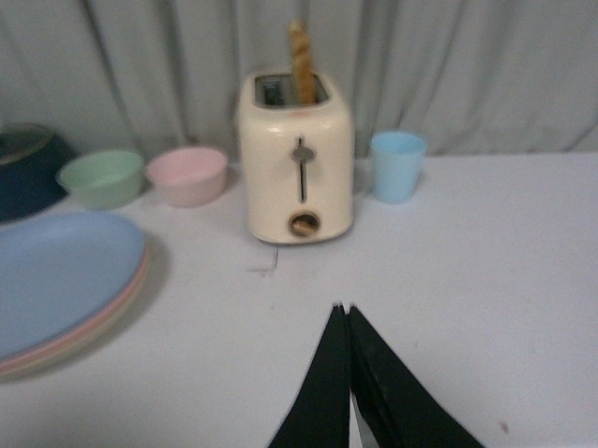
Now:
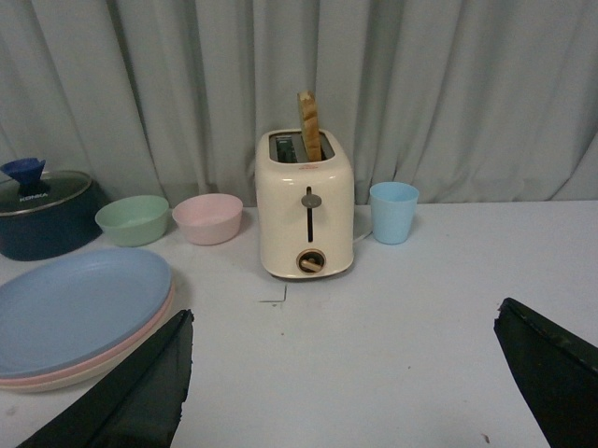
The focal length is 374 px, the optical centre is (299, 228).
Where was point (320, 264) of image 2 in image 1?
[315, 227]
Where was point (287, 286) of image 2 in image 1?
[277, 252]
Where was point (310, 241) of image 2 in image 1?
[303, 200]
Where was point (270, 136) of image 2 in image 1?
[255, 79]
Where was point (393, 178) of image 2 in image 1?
[397, 128]
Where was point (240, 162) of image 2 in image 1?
[222, 111]
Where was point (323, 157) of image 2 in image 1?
[317, 103]
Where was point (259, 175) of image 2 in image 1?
[243, 125]
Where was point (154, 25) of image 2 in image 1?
out of view
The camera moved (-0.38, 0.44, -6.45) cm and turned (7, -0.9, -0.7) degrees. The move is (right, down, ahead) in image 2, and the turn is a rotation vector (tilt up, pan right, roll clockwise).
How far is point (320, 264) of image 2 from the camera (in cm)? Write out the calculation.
In image 1: (315, 227)
Lens distortion: small
Without the rotation = (315, 227) rotated by (-7, 0.9, 0.7) degrees = (321, 273)
Disparity in y = 273 - 264 = 9 px, too small to triangulate
Depth ≈ 49.5 cm
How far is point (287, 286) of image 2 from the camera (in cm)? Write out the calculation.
In image 1: (277, 252)
Lens distortion: small
Without the rotation = (277, 252) rotated by (-7, 0.9, 0.7) degrees = (282, 298)
Disparity in y = 298 - 286 = 12 px
Pixels from centre = 298 - 228 = 70 px
Depth = (focal length · move down - pixels from centre · move ahead) / disparity = (374 · 0.44 - 70 · (-6.45)) / 12 = (164.56 - (-451.5)) / 12 = 616.06 / 12 = 51.3 cm
